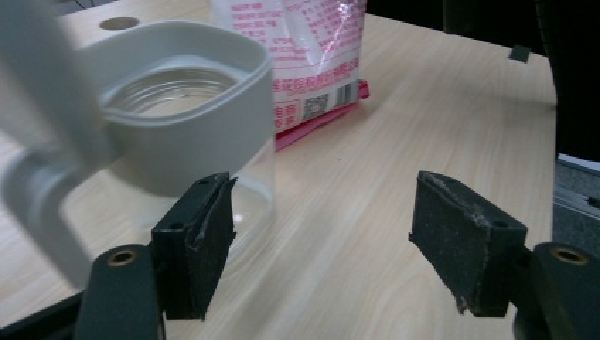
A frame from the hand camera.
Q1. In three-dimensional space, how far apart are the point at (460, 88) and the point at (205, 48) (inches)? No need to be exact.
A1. about 11 in

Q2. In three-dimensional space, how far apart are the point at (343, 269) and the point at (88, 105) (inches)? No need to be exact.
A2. about 6 in

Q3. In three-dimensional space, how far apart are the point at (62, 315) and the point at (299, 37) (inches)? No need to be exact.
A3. about 8 in

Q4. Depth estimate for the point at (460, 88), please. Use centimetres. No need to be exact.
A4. about 34 cm

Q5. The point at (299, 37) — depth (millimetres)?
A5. about 225 mm

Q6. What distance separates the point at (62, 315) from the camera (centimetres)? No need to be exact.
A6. about 6 cm

